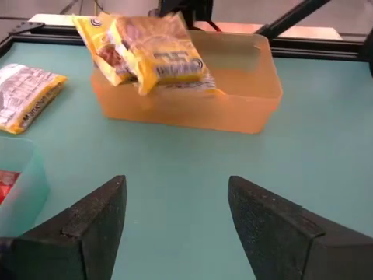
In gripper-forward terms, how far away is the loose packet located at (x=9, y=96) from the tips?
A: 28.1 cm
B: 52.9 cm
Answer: A
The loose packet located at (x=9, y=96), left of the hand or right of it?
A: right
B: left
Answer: B
